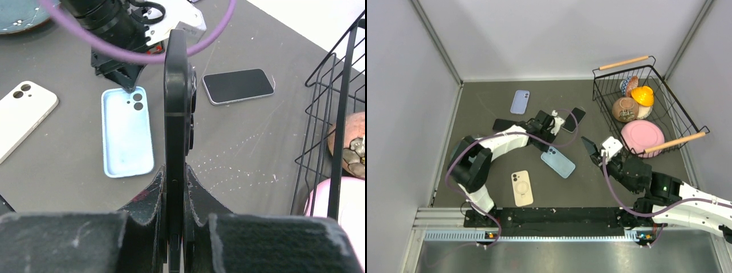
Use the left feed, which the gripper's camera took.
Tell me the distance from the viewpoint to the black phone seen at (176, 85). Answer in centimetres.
About 7.5 centimetres.
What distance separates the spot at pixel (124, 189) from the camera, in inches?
About 13.7 inches.
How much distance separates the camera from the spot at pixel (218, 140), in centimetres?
About 40.9 centimetres.
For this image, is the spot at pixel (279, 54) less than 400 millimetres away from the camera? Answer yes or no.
No.
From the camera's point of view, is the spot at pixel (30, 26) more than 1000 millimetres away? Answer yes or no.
No.
